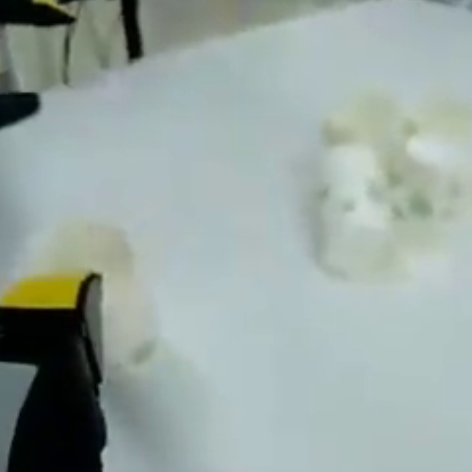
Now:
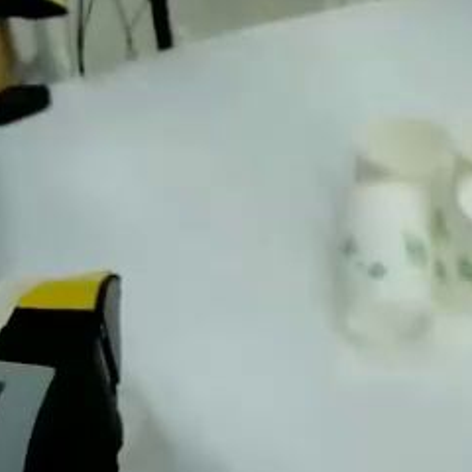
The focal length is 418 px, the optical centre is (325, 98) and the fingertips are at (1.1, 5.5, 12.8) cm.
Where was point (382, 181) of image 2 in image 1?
[350, 165]
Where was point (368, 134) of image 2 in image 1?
[333, 125]
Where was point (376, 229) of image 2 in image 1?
[346, 205]
